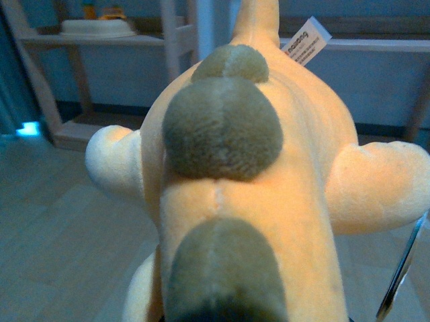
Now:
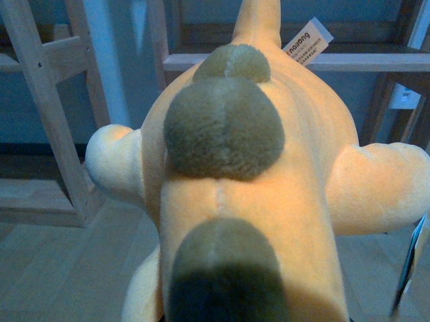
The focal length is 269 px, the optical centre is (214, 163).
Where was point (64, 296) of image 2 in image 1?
[63, 297]
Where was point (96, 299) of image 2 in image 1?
[95, 300]
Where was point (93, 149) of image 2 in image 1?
[92, 150]
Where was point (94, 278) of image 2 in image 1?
[93, 279]
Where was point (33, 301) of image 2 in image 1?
[33, 302]
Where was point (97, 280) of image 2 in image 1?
[96, 280]
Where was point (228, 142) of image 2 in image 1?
moved
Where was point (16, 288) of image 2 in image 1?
[15, 289]
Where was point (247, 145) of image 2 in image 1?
moved
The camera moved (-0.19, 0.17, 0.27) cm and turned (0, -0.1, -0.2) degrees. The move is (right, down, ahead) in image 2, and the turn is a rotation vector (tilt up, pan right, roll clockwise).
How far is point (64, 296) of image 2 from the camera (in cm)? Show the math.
Match in image 1: (63, 297)
Lens distortion: small
Without the rotation = (63, 297) rotated by (0, 0.1, 0.2) degrees = (63, 296)
Shift in x = 63 − 64 = -1 px, too small to triangulate
Estimated depth ≈ 64.9 cm
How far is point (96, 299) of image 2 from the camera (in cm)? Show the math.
Match in image 1: (95, 300)
Lens distortion: small
Without the rotation = (95, 300) rotated by (0, 0.1, 0.2) degrees = (95, 299)
Shift in x = 95 − 96 = -1 px, too small to triangulate
Estimated depth ≈ 64.2 cm
